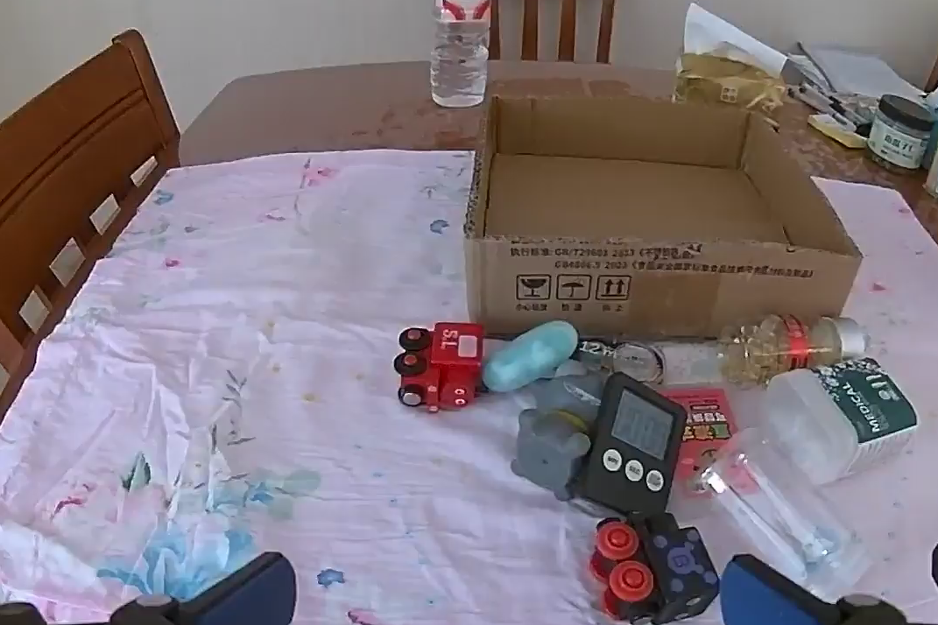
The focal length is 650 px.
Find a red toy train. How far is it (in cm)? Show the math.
Position in the image: (436, 364)
Endpoints: (394, 367), (482, 367)
Size in pixels = 482 - 394 = 88 px
Physical size ≈ 4.9 cm
Depth = focal length * physical size / size in pixels = 650 * 4.9 / 88 = 36.2 cm
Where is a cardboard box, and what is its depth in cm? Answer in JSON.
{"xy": [636, 218], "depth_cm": 49.1}
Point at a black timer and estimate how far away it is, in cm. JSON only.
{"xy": [631, 463], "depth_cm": 31.8}
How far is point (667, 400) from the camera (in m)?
0.338
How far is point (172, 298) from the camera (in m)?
0.434
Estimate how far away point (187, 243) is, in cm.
48.1
